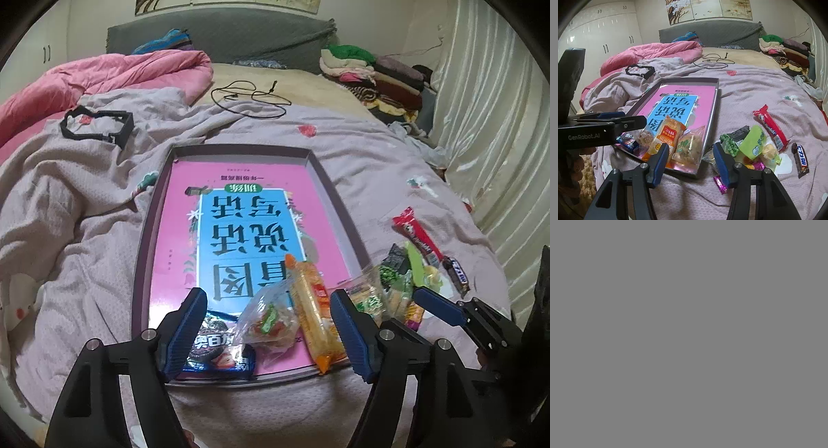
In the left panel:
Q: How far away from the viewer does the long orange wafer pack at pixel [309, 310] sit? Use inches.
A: 6.1 in
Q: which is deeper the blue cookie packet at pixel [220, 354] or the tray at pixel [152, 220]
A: the tray
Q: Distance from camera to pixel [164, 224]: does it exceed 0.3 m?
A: no
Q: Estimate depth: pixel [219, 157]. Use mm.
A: 305 mm
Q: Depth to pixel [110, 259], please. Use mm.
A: 186 mm
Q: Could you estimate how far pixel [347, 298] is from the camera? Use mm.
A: 104 mm
